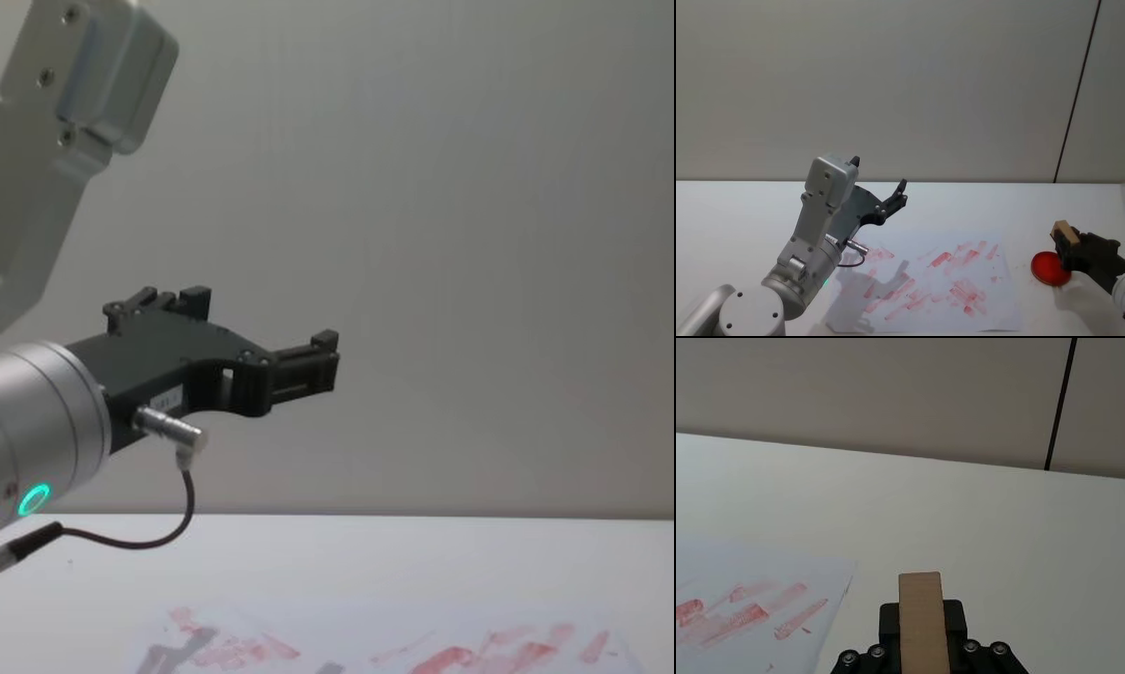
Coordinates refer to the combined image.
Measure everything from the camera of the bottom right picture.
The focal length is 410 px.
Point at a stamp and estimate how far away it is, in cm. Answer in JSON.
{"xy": [921, 618], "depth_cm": 15.5}
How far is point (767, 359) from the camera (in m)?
0.376
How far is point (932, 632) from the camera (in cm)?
15.1
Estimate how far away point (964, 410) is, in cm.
36.4
